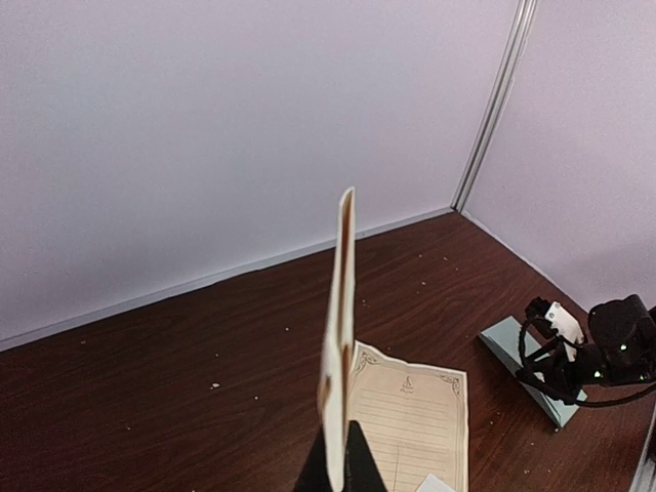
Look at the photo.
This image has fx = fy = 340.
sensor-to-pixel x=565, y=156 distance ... 670 millimeters
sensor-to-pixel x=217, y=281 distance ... 548 millimeters
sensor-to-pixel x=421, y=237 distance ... 765 millimeters
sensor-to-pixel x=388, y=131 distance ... 628 millimeters
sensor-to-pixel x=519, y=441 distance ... 398 millimeters
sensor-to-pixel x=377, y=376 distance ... 456 millimeters
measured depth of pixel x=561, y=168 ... 687 millimeters
